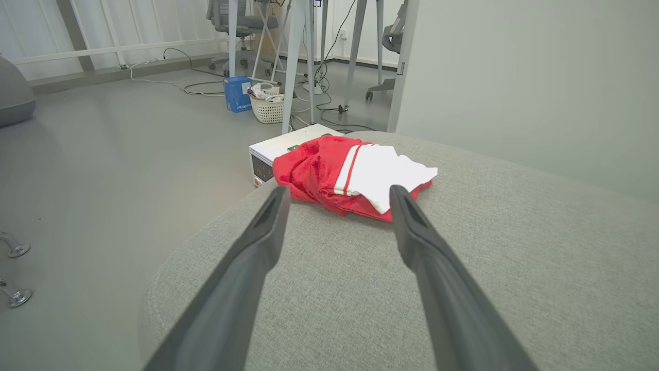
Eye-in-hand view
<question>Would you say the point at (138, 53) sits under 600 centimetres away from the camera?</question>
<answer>yes</answer>
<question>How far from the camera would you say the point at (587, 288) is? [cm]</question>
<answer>21.8 centimetres</answer>
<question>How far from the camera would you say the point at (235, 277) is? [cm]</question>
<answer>6.5 centimetres</answer>
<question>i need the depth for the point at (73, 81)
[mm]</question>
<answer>1951 millimetres</answer>
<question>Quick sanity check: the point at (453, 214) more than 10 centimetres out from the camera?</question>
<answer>yes</answer>
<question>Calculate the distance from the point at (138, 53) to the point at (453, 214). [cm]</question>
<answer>301.2 centimetres</answer>
